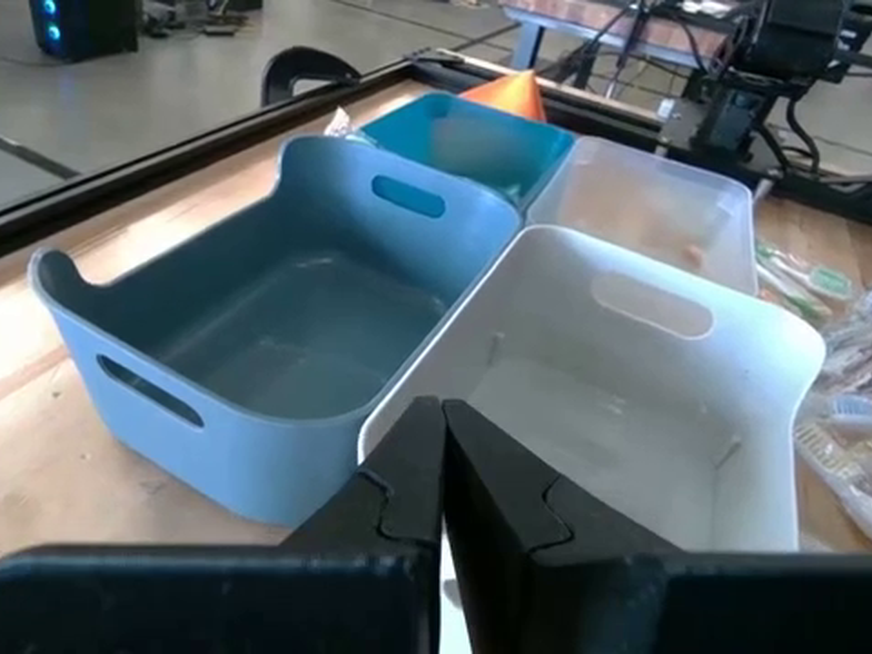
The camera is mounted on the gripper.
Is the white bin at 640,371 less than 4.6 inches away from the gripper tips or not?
no
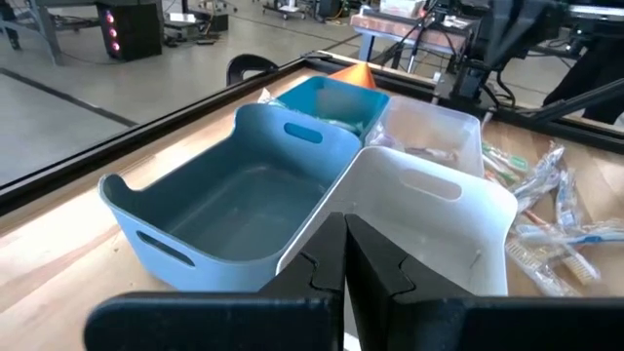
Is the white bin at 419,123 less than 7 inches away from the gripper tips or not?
no
